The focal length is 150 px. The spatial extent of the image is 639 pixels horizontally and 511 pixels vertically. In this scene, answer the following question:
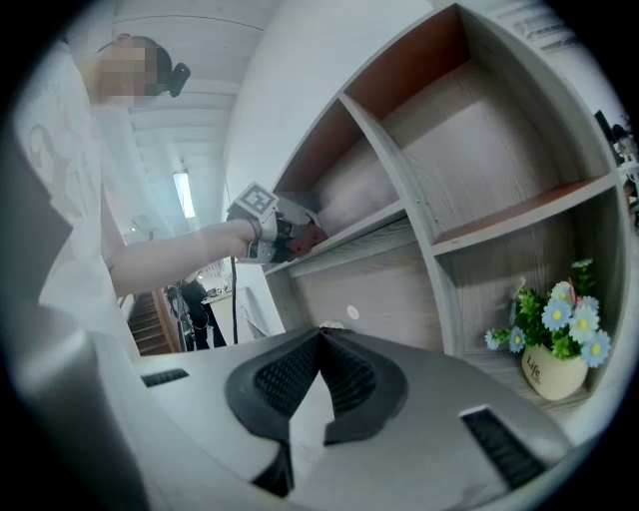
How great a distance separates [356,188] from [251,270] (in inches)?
52.80

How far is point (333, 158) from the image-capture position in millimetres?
361

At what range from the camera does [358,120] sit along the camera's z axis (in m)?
0.176

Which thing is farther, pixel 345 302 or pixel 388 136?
pixel 345 302

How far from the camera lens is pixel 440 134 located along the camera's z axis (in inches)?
7.33

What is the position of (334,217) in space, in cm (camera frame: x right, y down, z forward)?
(4.4, -10.5, 43.8)

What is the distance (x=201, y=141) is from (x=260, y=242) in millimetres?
2301

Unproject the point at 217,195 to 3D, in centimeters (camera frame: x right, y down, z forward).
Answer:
(-193.9, -107.8, 241.1)

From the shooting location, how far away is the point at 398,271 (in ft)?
1.066

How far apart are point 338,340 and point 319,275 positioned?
0.472 m

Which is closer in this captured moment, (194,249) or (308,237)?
(194,249)

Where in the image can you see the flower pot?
(559,340)

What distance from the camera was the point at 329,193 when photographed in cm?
43.0

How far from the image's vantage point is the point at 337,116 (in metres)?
0.227

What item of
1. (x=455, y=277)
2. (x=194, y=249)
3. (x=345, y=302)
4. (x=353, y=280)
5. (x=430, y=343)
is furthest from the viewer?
(x=345, y=302)

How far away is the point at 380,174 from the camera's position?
302 millimetres

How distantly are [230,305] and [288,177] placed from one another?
1462mm

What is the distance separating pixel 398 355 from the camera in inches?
2.52
